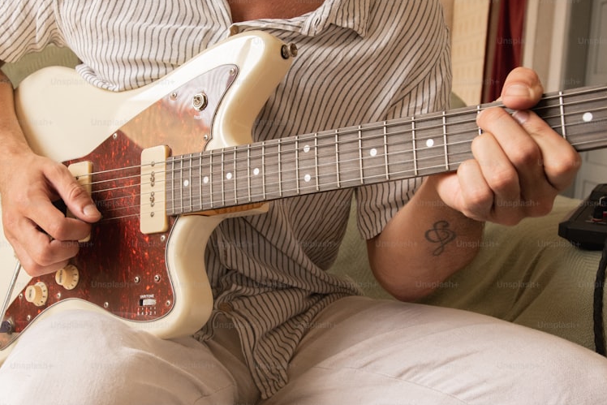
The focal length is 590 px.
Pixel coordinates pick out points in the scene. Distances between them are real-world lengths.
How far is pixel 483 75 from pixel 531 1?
0.62 meters

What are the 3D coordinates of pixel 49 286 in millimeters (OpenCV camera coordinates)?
(-338, 112, 782)

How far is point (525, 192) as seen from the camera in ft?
1.86

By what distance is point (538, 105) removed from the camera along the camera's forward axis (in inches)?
20.9

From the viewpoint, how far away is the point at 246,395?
782 mm

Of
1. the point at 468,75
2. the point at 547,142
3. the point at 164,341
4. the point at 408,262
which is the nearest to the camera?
the point at 547,142

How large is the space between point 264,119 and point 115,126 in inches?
8.0

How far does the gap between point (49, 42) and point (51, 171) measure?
0.31 meters

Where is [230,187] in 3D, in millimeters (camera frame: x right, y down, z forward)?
(-81, -17, 662)

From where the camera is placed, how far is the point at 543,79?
2778 millimetres

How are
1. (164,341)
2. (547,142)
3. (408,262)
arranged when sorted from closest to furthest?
(547,142)
(164,341)
(408,262)

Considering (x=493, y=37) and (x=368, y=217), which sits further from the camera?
(x=493, y=37)

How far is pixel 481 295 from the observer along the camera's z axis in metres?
1.04

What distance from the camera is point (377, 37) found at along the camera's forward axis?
33.5 inches

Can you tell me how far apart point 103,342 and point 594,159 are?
263cm

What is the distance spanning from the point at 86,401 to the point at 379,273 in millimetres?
477

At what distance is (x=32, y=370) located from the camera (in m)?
0.58

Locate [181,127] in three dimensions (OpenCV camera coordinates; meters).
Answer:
(-0.15, -0.09, 0.72)

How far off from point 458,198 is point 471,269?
0.52 m

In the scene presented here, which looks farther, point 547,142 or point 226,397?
point 226,397

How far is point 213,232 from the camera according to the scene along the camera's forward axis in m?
0.81

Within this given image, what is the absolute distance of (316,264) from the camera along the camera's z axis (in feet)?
3.14
